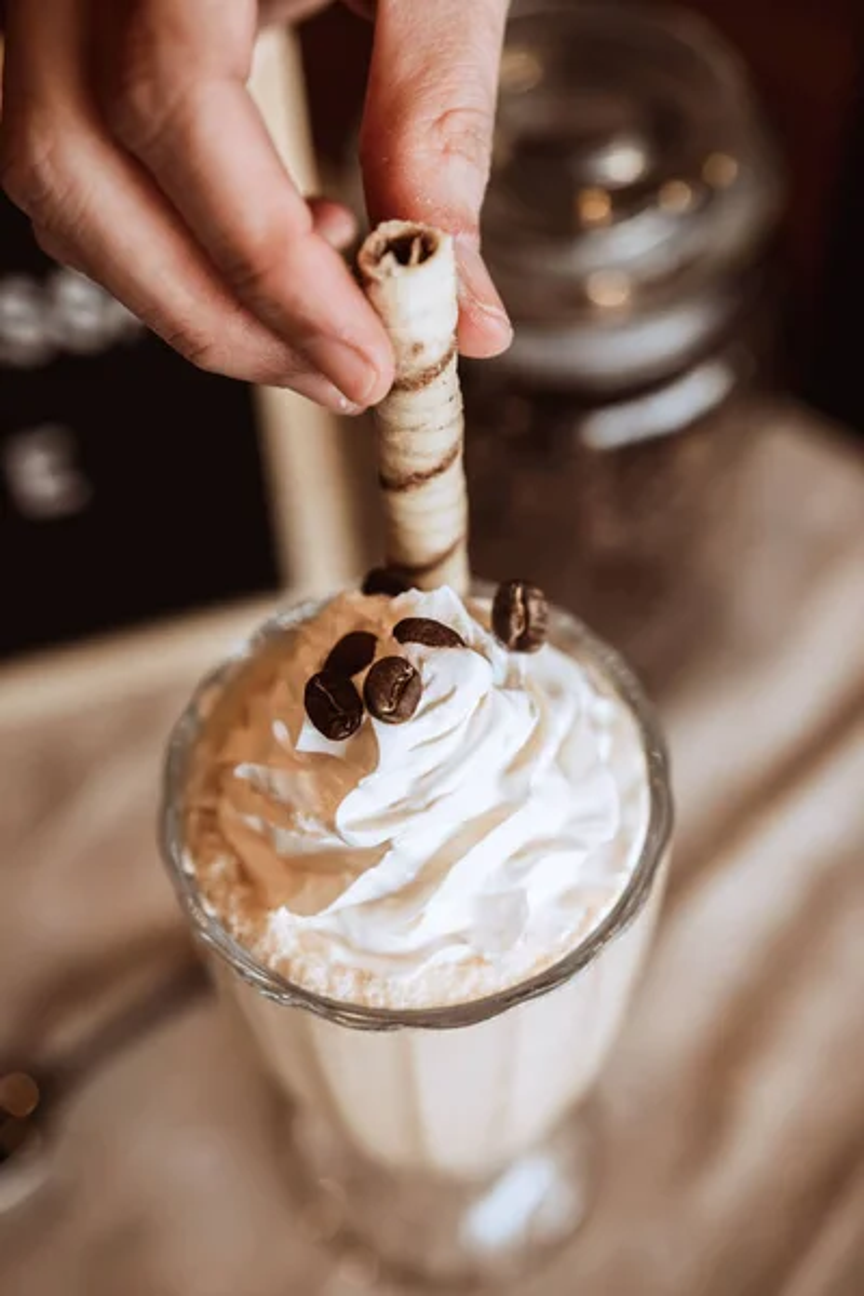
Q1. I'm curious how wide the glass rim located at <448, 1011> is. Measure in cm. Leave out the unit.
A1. 8.8

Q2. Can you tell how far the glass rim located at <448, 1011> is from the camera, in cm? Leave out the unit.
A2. 34.4

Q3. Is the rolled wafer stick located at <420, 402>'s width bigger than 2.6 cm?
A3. No.

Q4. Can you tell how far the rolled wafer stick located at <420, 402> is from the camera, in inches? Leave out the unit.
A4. 12.7

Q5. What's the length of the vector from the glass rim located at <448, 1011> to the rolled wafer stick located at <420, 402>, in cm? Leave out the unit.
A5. 10.1

